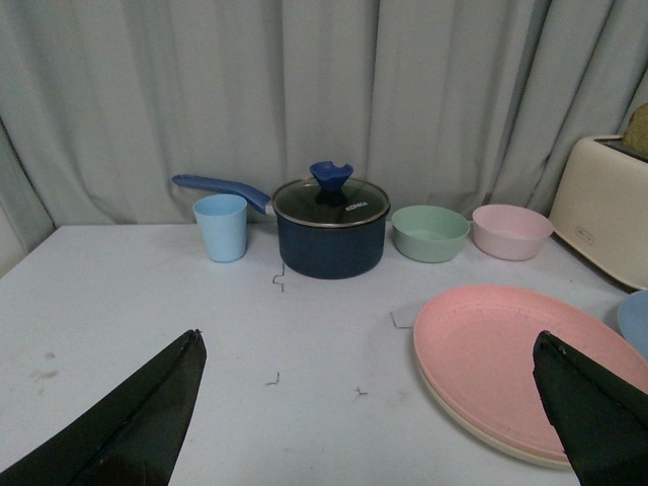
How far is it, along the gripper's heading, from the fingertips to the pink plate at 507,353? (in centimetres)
about 24.2 centimetres
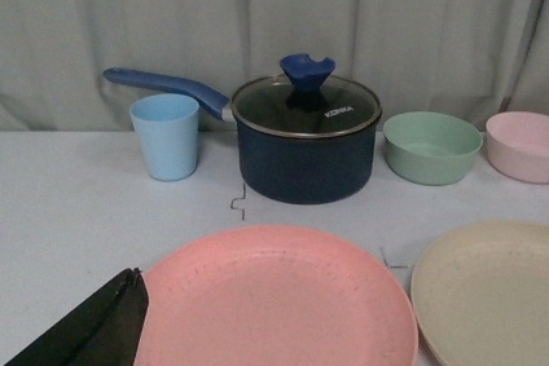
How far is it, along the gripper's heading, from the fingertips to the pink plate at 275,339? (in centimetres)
about 21.5 centimetres
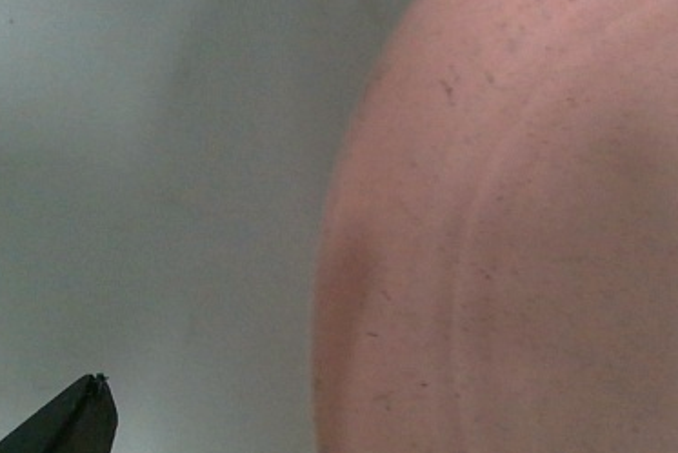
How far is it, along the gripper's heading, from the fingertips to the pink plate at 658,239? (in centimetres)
about 5.6 centimetres
